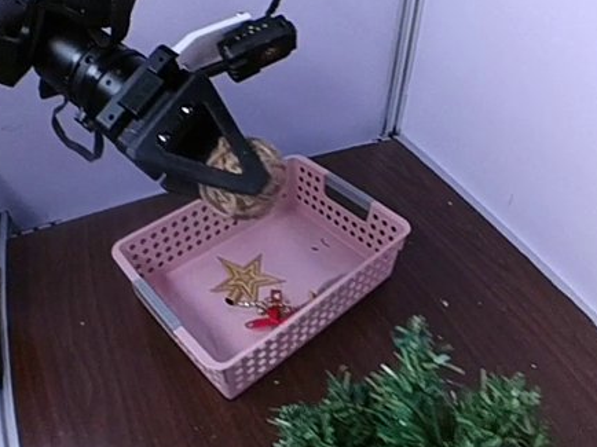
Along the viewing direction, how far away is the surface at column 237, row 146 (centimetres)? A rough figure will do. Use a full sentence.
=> The surface at column 237, row 146 is at a depth of 27 centimeters.
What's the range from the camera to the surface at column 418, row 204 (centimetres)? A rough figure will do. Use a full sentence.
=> The camera is separated from the surface at column 418, row 204 by 72 centimeters.
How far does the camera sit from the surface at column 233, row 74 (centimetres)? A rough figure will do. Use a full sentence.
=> The range from the camera to the surface at column 233, row 74 is 32 centimeters.
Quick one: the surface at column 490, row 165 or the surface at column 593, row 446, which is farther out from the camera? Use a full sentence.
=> Of the surface at column 593, row 446 and the surface at column 490, row 165, the one farther from the camera is the surface at column 490, row 165.
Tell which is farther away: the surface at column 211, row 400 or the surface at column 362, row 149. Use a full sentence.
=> Of the surface at column 211, row 400 and the surface at column 362, row 149, the more remote from the camera is the surface at column 362, row 149.
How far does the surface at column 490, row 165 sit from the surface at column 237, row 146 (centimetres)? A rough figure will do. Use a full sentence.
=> Taking depth into account, the surface at column 237, row 146 and the surface at column 490, row 165 are 56 centimeters apart.
